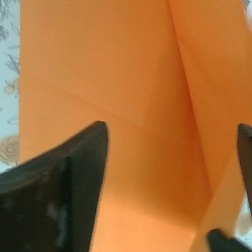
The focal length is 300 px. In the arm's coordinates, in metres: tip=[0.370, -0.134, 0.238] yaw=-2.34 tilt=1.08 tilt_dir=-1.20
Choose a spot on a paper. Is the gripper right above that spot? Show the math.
Paper: at (103, 45)
Where the gripper would land: (47, 117)
Offset right in the picture ≈ 0.062 m
Offset up in the picture ≈ 0.087 m
Picture right, in the arm's axes = (cos(yaw), sin(yaw)) = (cos(-2.34), sin(-2.34)) = (-0.696, -0.718)
Picture up, in the arm's axes = (-sin(yaw), cos(yaw)) = (0.718, -0.696)
Move = offset right · picture right + offset up · picture up = 0.062 · (-0.696, -0.718) + 0.087 · (0.718, -0.696) = (0.019, -0.105) m
Target = tip + move = (0.370, -0.134) + (0.019, -0.105) = (0.389, -0.239) m
Length of the move = √(0.019² + (-0.105)²) = 0.107 m
Lined up (within 0.02 m)? 0.107 ≥ 0.02, so no
